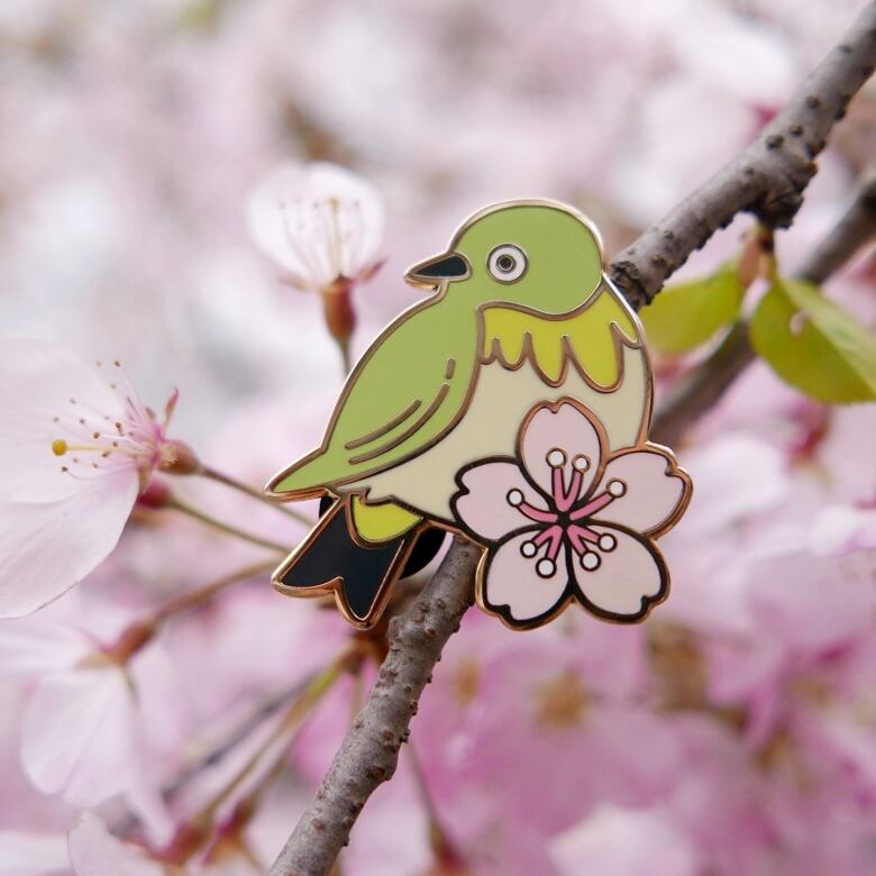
Now find how far the enamel pin seen at x=496, y=436 is from the cherry blossom on pin seen at x=572, y=519. Report lengths in cm. Use a full sentence.
Answer:
The direct distance between the cherry blossom on pin seen at x=572, y=519 and the enamel pin seen at x=496, y=436 works out to 0.8 cm.
Report the depth value at the cherry blossom on pin seen at x=572, y=519. Report lengths in cm. Use a full sentence.
Answer:
Relative to the camera, the cherry blossom on pin seen at x=572, y=519 sits at a depth of 11.4 cm.
the blossom stem seen at x=172, y=610 further from lens than the enamel pin seen at x=496, y=436
Answer yes or no.
Answer:
yes
Guess how far the spot at pixel x=499, y=368 is from the lens. Report lengths in cm. Use a full sentence.
Answer:
In this image, the depth of the spot at pixel x=499, y=368 is roughly 11.4 cm.
In this picture, how far from the camera is the spot at pixel x=728, y=677 in cm? Use a full sentence.
Answer:
The estimated depth of the spot at pixel x=728, y=677 from the camera is 15.7 cm.
From this vantage point, how far off is the spot at pixel x=704, y=467 in cm? Use a full sentence.
Answer:
The distance between the camera and the spot at pixel x=704, y=467 comes out to 15.6 cm.
How far apart are the blossom stem seen at x=172, y=610 and the spot at pixel x=857, y=735 in real space, point to point in cm? Use a full sentence.
Answer:
The distance of the blossom stem seen at x=172, y=610 from the spot at pixel x=857, y=735 is about 7.1 cm.
Is the camera more than 11 cm away from the spot at pixel x=857, y=735? Answer yes or no.
Answer:
yes
